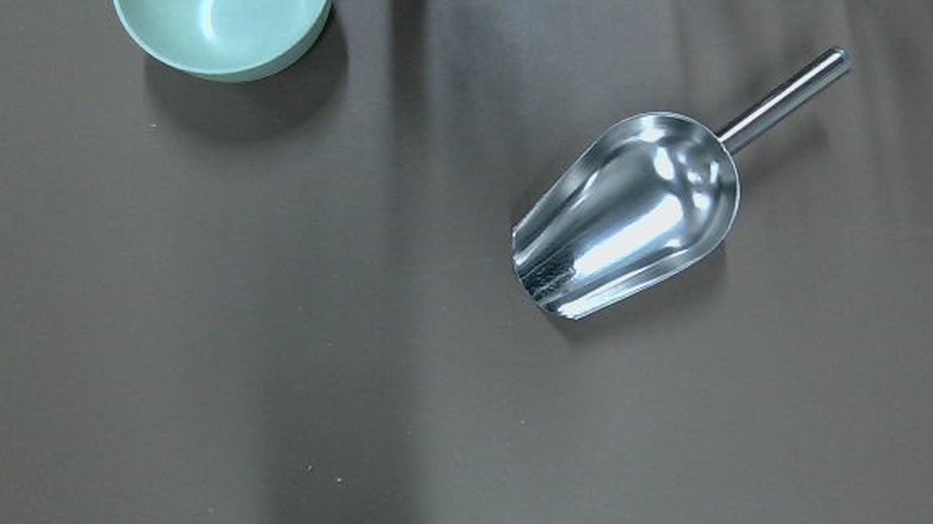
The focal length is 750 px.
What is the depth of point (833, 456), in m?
0.468
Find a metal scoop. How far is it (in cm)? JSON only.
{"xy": [646, 201], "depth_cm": 46.9}
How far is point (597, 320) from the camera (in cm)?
48.0
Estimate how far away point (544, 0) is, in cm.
51.7
